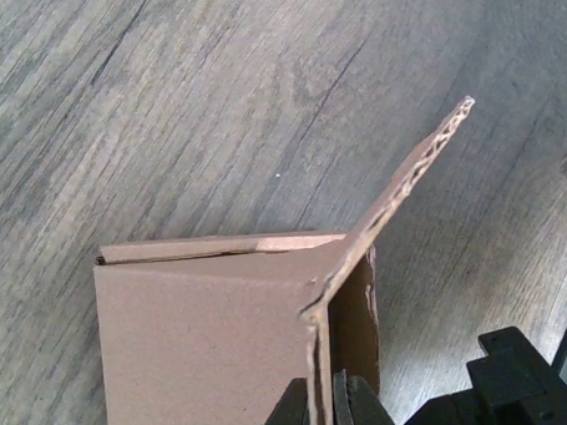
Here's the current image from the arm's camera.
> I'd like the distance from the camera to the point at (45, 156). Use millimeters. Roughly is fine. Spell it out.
two hundred forty-two millimetres
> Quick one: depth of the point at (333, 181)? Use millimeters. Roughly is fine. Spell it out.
two hundred sixty-six millimetres
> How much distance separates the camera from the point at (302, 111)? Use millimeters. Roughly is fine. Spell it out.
two hundred sixty-six millimetres
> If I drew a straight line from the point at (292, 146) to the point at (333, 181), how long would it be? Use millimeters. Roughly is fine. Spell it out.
twenty-nine millimetres
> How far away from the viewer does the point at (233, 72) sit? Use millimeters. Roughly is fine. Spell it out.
two hundred sixty-two millimetres
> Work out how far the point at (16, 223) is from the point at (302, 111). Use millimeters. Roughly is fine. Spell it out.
one hundred fifty millimetres
